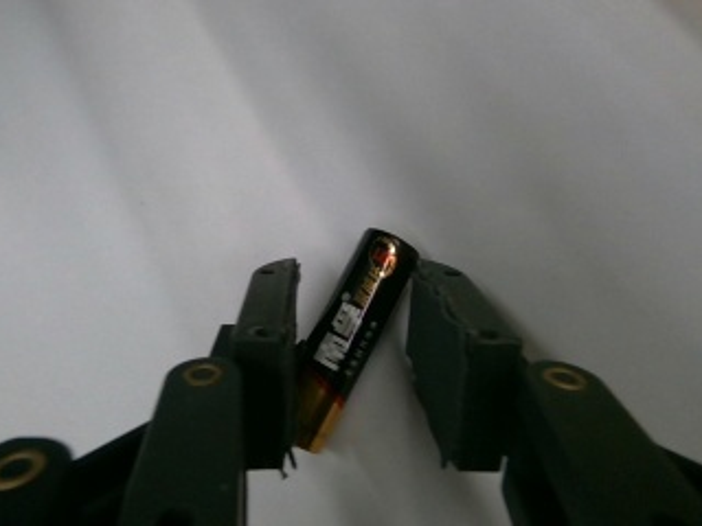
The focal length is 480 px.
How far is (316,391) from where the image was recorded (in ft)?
0.355

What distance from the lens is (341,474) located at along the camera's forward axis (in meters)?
0.106

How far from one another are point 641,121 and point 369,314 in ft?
0.266

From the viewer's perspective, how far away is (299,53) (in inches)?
5.25

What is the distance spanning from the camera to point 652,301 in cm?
11.1

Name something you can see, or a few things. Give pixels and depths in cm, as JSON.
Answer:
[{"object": "white table", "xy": [62, 165], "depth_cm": 13.0}, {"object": "battery", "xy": [356, 334], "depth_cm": 11.0}]

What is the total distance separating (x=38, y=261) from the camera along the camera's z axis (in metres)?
0.123

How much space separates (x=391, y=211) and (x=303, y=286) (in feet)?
0.094

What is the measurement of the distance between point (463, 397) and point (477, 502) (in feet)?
0.152

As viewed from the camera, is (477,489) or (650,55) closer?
(477,489)

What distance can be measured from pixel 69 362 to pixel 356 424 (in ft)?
0.245

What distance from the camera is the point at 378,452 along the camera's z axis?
0.107 meters

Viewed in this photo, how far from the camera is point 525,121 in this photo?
0.124 metres

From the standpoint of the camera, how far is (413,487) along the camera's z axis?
0.105 meters

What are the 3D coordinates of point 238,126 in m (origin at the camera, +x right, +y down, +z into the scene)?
(-0.031, -0.038, 0.129)

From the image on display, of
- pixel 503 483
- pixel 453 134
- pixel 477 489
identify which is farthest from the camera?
pixel 453 134

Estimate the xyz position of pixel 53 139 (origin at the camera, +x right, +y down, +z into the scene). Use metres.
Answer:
(-0.088, -0.037, 0.132)

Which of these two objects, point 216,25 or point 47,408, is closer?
point 47,408
